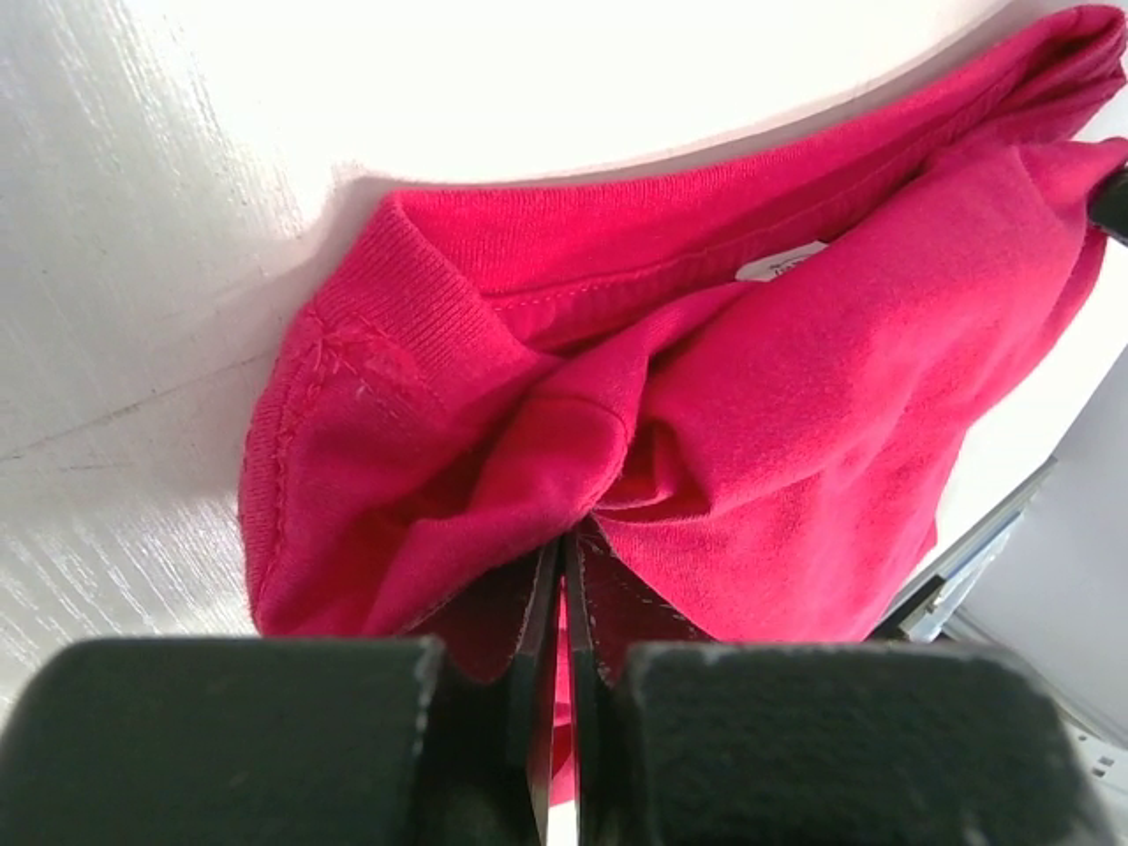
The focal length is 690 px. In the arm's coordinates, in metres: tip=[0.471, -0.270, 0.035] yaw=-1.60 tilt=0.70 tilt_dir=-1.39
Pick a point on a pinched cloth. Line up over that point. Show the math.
Pinched cloth: pixel (582, 459)
Where the gripper would land: (523, 478)
Offset right in the picture ≈ -0.009 m (measured parallel to the ground, though from here the point appears right of the landing spot)
Offset up in the picture ≈ 0.036 m
Picture right, in the arm's axes = (cos(yaw), sin(yaw)) = (cos(-1.60), sin(-1.60)) = (-0.029, -1.000)
Picture up, in the arm's axes = (-sin(yaw), cos(yaw)) = (1.000, -0.029)
Move = offset right · picture right + offset up · picture up = -0.009 · (-0.029, -1.000) + 0.036 · (1.000, -0.029) = (0.036, 0.008) m
Target = tip + move = (0.471, -0.270) + (0.036, 0.008) = (0.507, -0.262) m
Length of the move = √(0.036² + 0.008²) = 0.037 m
Lined up to begin with (within 0.02 m)? 0.037 ≥ 0.02, so no
